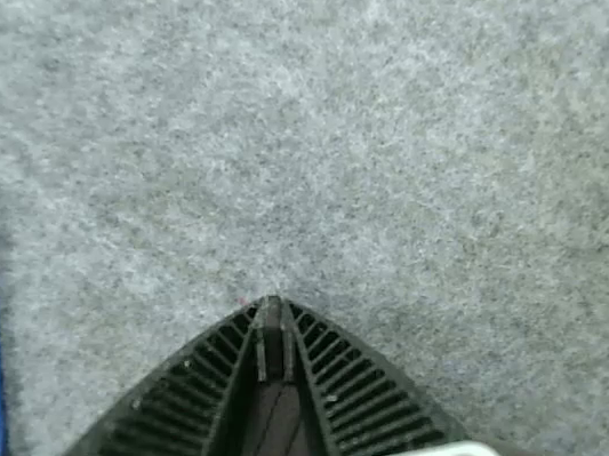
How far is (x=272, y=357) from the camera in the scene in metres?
0.119

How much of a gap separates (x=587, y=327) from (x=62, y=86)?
14.4 cm

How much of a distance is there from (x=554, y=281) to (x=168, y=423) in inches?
3.83

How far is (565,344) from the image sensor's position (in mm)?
130

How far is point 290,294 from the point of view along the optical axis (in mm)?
130

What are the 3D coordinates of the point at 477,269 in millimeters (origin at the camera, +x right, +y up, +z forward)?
(43, -10, 130)

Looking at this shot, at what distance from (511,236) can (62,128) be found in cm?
11.6

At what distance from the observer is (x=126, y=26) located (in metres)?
0.132

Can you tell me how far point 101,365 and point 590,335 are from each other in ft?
0.399

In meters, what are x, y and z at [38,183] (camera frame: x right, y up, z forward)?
(-0.067, 0.011, 0.131)

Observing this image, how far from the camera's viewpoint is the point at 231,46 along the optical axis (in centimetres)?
13.2

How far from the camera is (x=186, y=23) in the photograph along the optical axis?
13.2 cm

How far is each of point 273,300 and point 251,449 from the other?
0.117 feet

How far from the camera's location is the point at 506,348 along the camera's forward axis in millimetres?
130

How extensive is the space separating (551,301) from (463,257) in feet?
0.079

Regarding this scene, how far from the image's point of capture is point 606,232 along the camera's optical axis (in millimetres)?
131

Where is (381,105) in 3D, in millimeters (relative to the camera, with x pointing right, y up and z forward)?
(19, 31, 131)

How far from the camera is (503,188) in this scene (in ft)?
0.430
